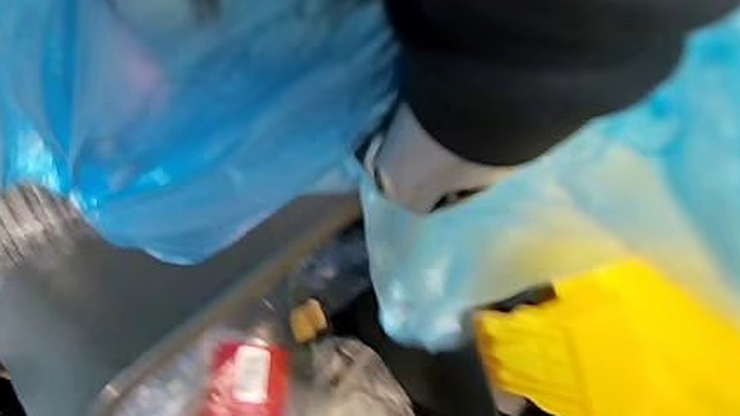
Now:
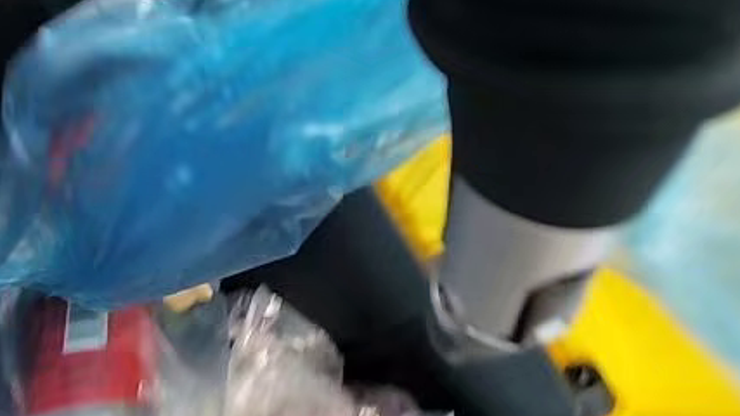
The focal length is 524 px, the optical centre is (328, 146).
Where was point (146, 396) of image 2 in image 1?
out of view
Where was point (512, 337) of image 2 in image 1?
on the gripper
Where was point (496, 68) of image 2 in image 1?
on the gripper
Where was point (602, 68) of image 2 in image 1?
on the gripper
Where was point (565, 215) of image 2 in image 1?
on the gripper
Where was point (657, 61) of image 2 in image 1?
on the gripper
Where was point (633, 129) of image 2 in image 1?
on the gripper
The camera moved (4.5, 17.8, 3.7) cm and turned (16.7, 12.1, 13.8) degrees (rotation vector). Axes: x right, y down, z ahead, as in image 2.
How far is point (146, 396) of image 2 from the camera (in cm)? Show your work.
Same point in image 1: out of view, so can't triangulate
Estimated depth ≈ 22.4 cm
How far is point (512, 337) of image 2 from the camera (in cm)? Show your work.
Same point in image 1: it moves with the camera, so can't triangulate
Estimated depth ≈ 10.9 cm
